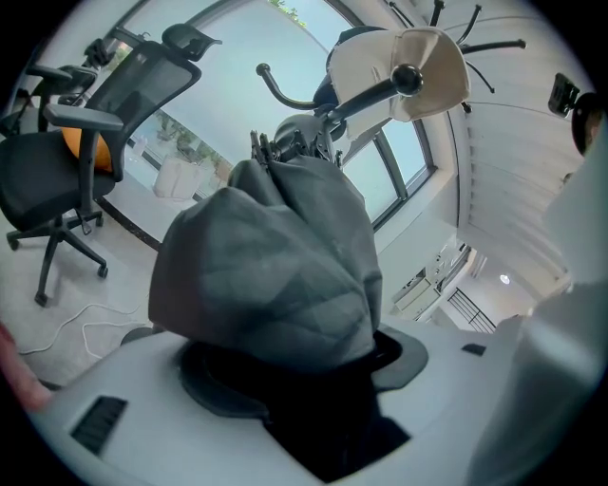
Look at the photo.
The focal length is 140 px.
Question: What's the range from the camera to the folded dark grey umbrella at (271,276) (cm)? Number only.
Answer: 7

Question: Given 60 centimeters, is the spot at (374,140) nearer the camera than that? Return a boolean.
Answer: False

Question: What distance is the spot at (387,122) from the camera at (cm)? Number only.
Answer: 97

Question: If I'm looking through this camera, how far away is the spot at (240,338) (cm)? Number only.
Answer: 6

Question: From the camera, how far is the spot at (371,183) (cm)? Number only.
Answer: 129

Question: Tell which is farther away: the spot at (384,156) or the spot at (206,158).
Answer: spot at (384,156)

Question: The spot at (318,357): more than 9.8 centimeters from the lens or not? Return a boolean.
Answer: False

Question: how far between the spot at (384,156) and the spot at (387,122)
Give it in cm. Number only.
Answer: 32

